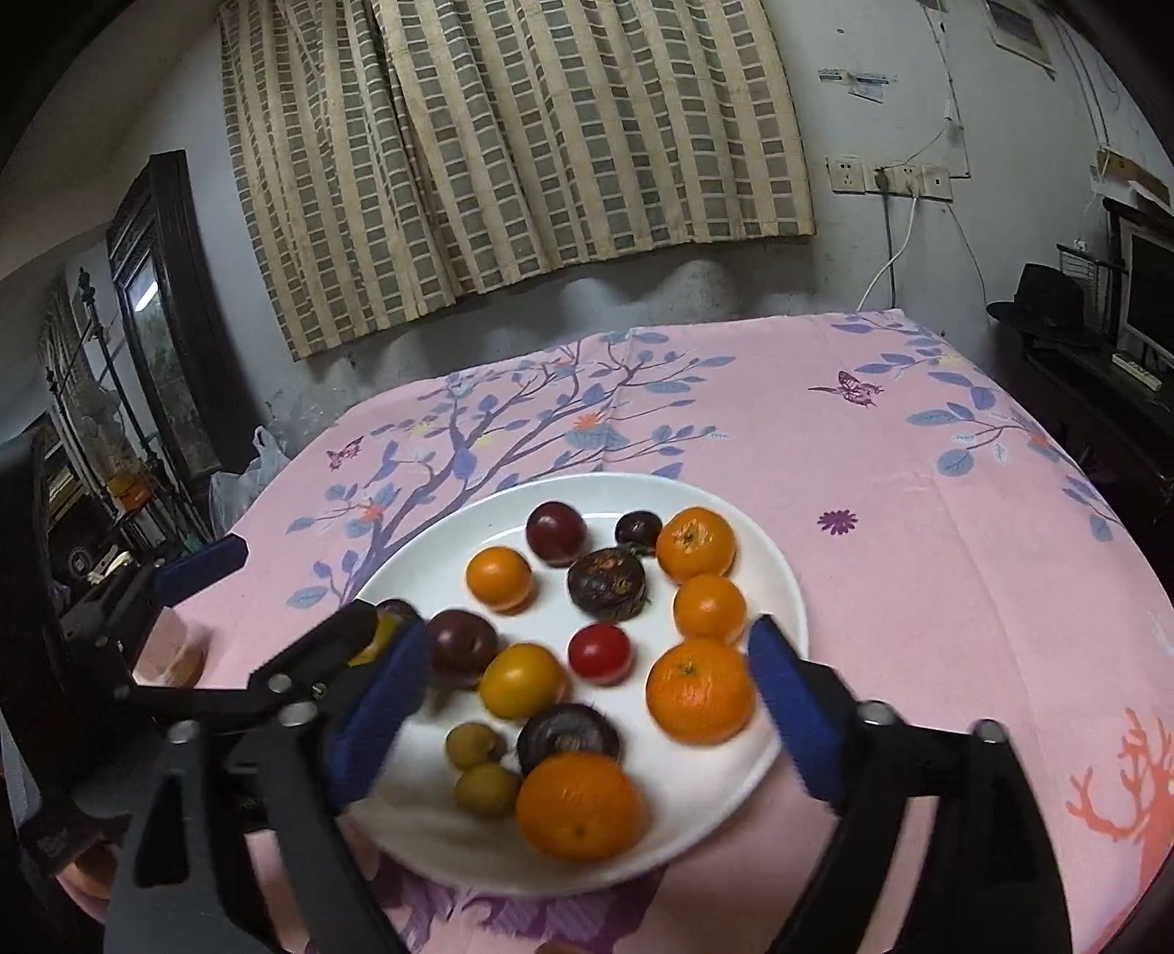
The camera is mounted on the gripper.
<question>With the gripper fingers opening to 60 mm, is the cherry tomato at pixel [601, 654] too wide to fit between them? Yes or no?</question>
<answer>No</answer>
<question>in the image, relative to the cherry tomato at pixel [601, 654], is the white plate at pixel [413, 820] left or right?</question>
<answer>Left</answer>
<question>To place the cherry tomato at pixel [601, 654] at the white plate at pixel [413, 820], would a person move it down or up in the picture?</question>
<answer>Down</answer>
